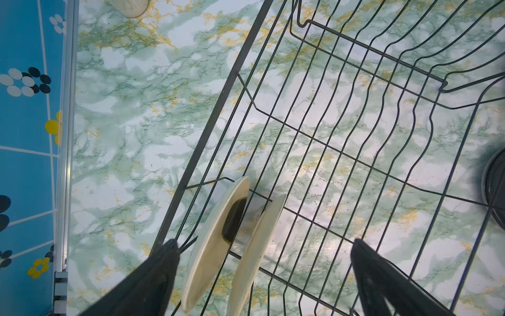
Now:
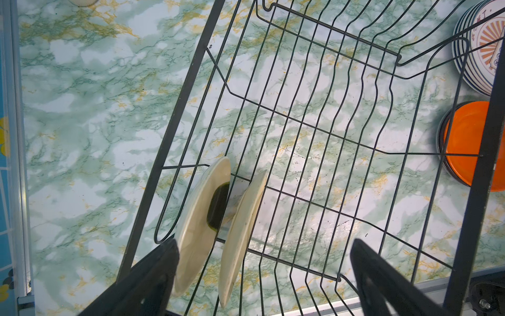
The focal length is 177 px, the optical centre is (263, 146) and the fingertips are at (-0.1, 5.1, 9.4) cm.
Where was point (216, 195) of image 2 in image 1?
[233, 209]
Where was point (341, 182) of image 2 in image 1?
[364, 212]
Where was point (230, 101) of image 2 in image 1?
[255, 115]
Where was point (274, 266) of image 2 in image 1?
[284, 288]
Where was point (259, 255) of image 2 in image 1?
[269, 275]
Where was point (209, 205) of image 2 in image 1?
[226, 217]
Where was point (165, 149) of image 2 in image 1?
[195, 160]
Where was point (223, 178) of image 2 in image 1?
[242, 193]
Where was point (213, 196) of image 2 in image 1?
[231, 209]
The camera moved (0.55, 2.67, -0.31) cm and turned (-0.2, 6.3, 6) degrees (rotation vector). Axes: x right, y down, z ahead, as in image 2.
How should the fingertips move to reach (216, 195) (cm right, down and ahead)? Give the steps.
In image 1: (233, 209)
Lens distortion: small, but non-square pixels can throw off triangulation
Estimated depth ≈ 27.4 cm
Right of the camera ≈ -7.3 cm
Down from the camera ≈ 7.1 cm
Offset = (right, down, depth) − fingertips = (-7.3, 7.1, 27.4) − (-0.1, 5.1, 9.4) = (-7.2, 2.0, 18.0) cm
Would closing now pinch that exact spot? no
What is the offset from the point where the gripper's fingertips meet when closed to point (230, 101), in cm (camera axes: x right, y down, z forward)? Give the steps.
In image 1: (255, 115)
Lens distortion: small
Without the rotation = (255, 115) rotated by (0.2, -6.3, -6) degrees = (232, 116)
Disparity in y = 116 − 101 = 15 px
Pixels from centre = 116 − 146 = -30 px
Depth = (focal length × move down − pixels from centre × move ahead) / disparity = (177 × 2.67 − (-30) × (-0.31)) / 15 = (472.59 − 9.3) / 15 = 463.29 / 15 = 30.9 cm
Right of the camera ≈ -5.9 cm
Down from the camera ≈ -7.5 cm
Offset = (right, down, depth) − fingertips = (-5.9, -7.5, 30.9) − (-0.1, 5.1, 9.4) = (-5.8, -12.6, 21.5) cm
Would closing now pinch that exact spot? no
